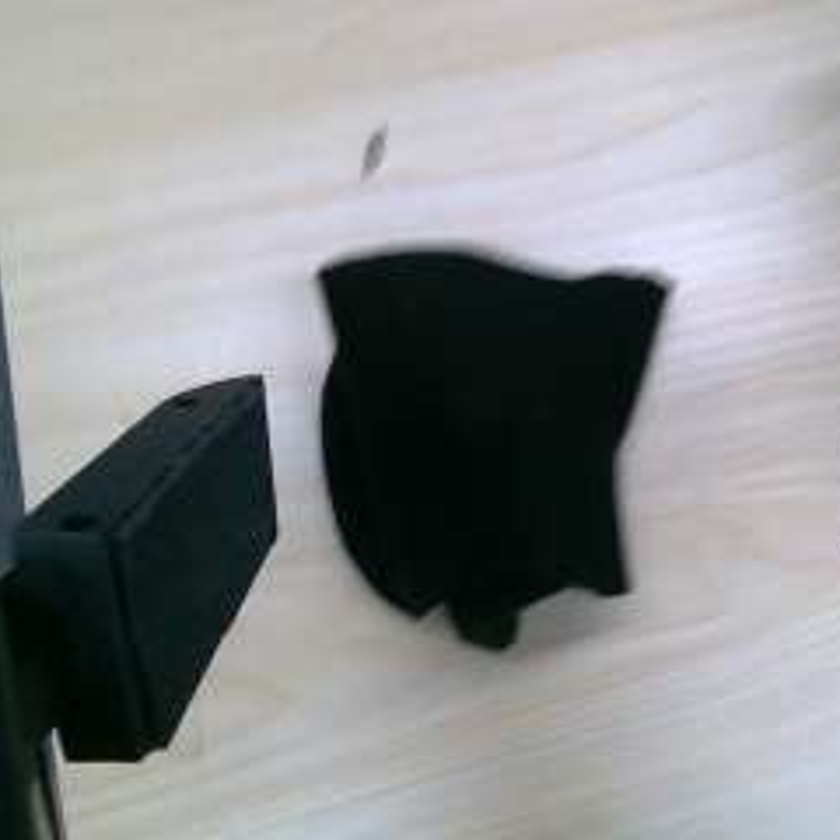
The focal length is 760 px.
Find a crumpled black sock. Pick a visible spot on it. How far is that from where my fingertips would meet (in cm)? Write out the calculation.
Where the fingertips would meet: pixel (582, 434), depth ≈ 11.2 cm
Crumpled black sock: pixel (474, 435), depth ≈ 20.4 cm
Ahead = object depth - fingertip depth = 20.4 - 11.2 = 9.2 cm
Right of the fingertips ≈ -2.1 cm
Down from the fingertips ≈ 0.2 cm
Total distance = √(ahead² + right² + down²) = √(9.2² + (-2.1)² + 0.2²) = 9.4 cm
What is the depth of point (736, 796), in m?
0.191
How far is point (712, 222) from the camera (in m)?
0.222
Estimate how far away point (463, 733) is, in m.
0.192
